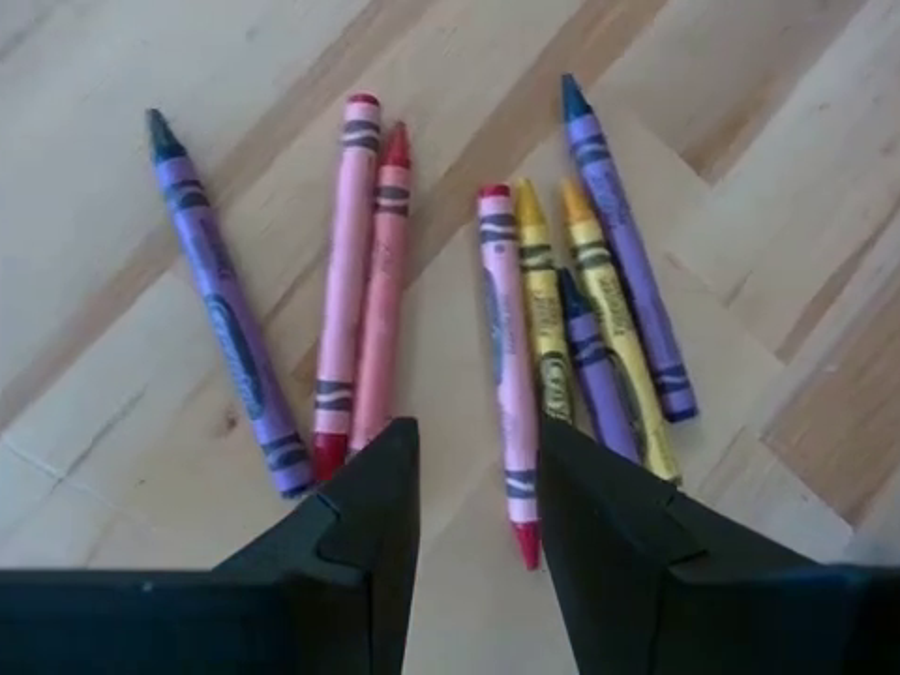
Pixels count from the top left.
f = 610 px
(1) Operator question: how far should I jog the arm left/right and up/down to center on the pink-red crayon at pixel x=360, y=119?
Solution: left by 2.5 cm / up by 5.6 cm
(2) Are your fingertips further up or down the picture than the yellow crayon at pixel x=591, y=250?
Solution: down
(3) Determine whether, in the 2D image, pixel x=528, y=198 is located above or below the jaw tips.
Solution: above
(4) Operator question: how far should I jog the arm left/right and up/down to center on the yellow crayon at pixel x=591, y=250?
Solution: right by 3.0 cm / up by 2.6 cm
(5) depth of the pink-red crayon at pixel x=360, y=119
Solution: about 14.2 cm
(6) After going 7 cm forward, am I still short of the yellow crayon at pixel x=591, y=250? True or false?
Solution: false
